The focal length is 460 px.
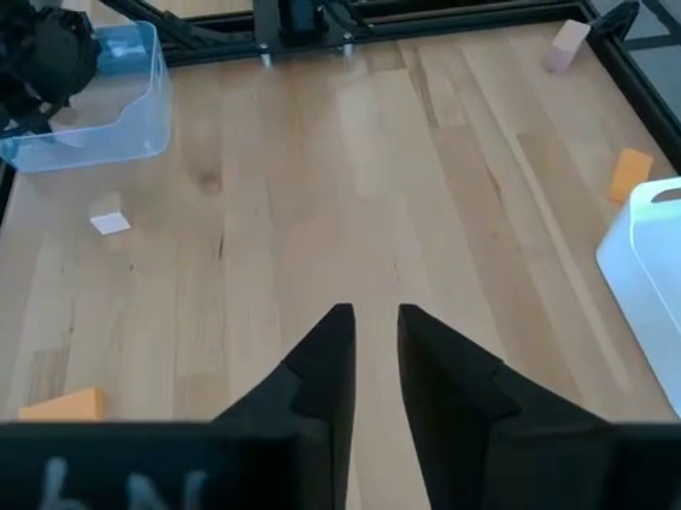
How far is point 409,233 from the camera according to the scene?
1.515ft

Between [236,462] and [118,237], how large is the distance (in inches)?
19.07

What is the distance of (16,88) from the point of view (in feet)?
1.350

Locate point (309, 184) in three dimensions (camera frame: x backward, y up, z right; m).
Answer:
(-0.494, 0.075, -0.033)

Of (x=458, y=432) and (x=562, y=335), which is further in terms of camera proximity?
(x=562, y=335)

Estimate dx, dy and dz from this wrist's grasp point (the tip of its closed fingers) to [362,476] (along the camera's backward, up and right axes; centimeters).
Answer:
(-24.1, -15.1, 0.9)

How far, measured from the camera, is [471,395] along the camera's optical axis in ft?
0.217

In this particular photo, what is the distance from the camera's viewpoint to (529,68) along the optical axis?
0.581 metres

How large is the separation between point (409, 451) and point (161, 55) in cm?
49.2

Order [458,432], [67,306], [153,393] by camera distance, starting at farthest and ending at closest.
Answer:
1. [67,306]
2. [153,393]
3. [458,432]

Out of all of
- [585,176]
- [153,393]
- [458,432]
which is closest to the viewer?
[458,432]

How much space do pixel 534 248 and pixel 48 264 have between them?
1.576 feet

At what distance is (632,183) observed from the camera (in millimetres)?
475

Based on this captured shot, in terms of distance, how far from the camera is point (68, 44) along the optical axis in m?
0.411

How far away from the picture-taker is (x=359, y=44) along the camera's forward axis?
61.0 centimetres

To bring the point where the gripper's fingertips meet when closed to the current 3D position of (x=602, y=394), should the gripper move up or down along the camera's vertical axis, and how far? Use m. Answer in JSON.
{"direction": "down", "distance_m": 0.096}

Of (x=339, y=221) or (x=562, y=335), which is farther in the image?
(x=339, y=221)

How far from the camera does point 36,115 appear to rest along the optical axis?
428 mm

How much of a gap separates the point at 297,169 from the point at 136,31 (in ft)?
0.822

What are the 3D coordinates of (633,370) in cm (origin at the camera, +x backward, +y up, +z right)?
(-39.0, -9.7, 24.6)

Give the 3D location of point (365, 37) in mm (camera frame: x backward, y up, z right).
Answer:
(-604, 287, 33)

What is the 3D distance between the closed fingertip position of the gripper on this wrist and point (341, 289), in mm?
322

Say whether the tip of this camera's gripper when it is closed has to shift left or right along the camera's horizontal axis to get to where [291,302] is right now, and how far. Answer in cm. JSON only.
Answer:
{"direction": "left", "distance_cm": 5.3}

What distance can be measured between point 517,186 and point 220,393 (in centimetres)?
35.9

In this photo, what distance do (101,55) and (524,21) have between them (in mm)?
553

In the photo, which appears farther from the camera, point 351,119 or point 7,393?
point 351,119

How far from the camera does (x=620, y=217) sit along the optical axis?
1.307ft
